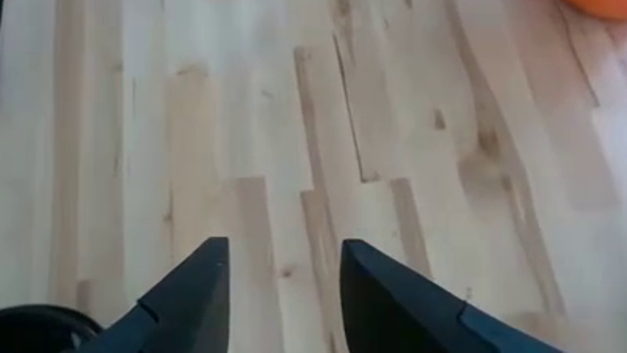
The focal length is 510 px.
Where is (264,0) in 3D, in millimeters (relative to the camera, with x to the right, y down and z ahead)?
(-54, -189, 547)

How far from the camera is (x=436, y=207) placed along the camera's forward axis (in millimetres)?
469

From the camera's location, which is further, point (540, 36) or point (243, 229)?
point (540, 36)

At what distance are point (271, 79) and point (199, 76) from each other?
0.074 metres

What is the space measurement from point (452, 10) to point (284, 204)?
10.72 inches

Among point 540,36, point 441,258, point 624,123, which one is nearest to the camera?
point 441,258

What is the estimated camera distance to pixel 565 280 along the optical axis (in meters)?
0.450

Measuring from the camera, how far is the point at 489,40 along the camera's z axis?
53.5 centimetres

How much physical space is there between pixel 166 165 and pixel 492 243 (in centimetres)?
30.1

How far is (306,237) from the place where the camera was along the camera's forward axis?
455 millimetres

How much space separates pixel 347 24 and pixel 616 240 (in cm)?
31.5

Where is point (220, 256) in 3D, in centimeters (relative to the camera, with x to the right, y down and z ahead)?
(-1.7, 1.5, 9.3)

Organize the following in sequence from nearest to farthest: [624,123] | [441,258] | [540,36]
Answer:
[441,258] < [624,123] < [540,36]

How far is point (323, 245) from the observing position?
45.2 cm

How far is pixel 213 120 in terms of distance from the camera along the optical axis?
1.618 ft

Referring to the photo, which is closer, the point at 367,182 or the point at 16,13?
the point at 367,182

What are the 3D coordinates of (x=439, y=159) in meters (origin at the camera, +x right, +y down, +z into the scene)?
(0.114, -0.016, 0.486)

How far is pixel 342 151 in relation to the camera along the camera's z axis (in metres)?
0.486

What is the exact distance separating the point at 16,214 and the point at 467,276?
1.352ft

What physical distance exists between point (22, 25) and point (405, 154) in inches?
17.04

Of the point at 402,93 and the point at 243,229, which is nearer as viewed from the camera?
the point at 243,229

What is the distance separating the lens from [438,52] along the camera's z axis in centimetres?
52.9

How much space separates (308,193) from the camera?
46.9 cm
